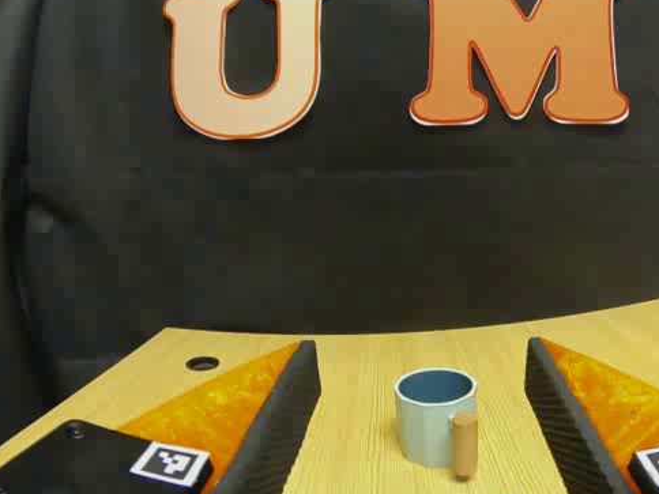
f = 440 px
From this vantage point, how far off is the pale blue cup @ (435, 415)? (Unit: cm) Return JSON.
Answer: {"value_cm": 39.4}
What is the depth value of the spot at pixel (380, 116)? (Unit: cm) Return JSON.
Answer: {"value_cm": 71.6}
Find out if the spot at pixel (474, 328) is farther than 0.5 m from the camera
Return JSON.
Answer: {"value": true}
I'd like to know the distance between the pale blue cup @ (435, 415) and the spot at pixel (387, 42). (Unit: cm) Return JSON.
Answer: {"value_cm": 65.4}
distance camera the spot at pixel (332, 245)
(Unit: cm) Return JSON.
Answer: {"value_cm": 78.9}
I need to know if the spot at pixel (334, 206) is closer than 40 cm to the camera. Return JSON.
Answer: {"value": false}
